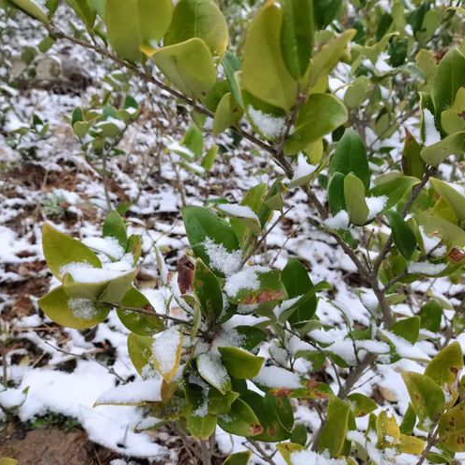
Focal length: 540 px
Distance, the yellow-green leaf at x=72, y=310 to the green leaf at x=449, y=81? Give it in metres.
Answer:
Around 0.326 m.
